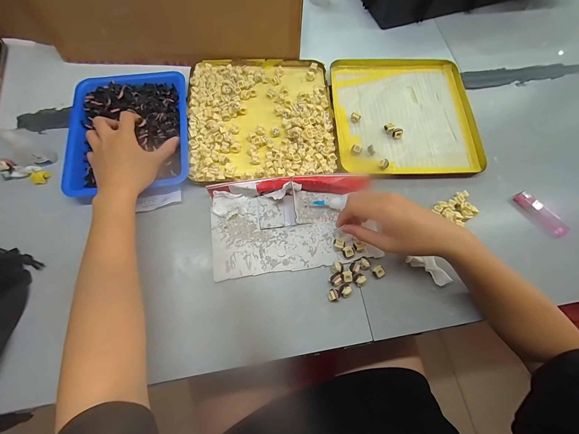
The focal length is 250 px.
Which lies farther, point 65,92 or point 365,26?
point 365,26

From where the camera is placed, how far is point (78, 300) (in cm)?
24.2

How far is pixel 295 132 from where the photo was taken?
397 millimetres

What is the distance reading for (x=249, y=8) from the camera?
1.289ft

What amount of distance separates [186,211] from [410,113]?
41.1cm

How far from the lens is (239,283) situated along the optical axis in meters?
0.337

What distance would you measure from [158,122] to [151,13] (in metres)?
0.178

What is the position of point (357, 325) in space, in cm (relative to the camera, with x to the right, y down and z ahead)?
(8.8, 14.2, 32.8)

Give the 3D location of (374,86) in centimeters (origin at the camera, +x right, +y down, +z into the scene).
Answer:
(15.4, -23.8, 45.7)

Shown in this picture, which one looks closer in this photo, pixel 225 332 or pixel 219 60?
pixel 225 332

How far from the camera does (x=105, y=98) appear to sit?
0.388 meters

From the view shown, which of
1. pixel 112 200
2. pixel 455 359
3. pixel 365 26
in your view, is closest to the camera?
pixel 112 200

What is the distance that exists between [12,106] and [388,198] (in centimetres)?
61.4

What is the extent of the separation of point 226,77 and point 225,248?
0.303 m

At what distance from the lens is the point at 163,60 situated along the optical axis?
46.4 cm

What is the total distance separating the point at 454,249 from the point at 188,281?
0.323 meters

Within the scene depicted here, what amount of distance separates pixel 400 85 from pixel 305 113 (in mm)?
195

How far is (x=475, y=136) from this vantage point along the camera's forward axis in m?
0.417

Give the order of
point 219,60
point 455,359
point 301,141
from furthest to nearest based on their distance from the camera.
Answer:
1. point 455,359
2. point 219,60
3. point 301,141

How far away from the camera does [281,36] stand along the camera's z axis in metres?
0.426

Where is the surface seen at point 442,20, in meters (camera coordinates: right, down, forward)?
(0.318, -0.408, 0.520)

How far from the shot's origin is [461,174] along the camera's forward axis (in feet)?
1.310

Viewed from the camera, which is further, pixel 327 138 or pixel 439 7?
pixel 439 7
